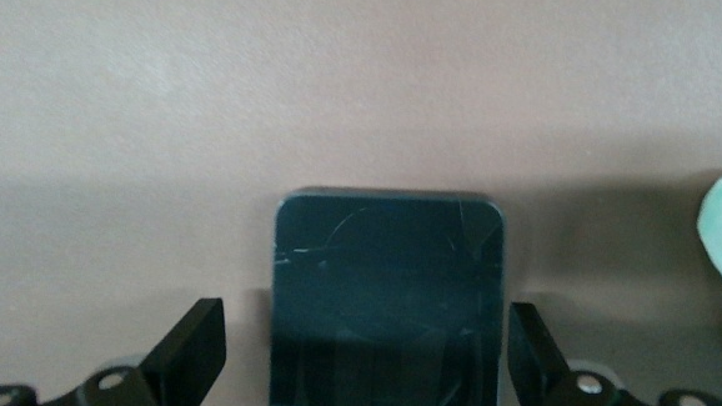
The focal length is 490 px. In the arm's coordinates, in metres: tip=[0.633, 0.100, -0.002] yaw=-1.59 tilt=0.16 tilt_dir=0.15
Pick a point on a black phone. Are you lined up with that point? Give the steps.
Black phone: at (390, 261)
Going straight down, the gripper lands at: (371, 314)
Offset right in the picture ≈ 0.008 m
Offset up in the picture ≈ 0.020 m
Picture right, in the arm's axes = (cos(yaw), sin(yaw)) = (cos(-1.59), sin(-1.59)) = (-0.019, -1.000)
Picture up, in the arm's axes = (-sin(yaw), cos(yaw)) = (1.000, -0.019)
Move = offset right × picture right + offset up × picture up = 0.008 × (-0.019, -1.000) + 0.020 × (1.000, -0.019) = (0.020, -0.008) m
Target = tip + move = (0.633, 0.100) + (0.020, -0.008) = (0.653, 0.092) m
Length of the move = √(0.020² + (-0.008)²) = 0.022 m
Lined up (within 0.02 m)? 0.022 ≥ 0.02, so no
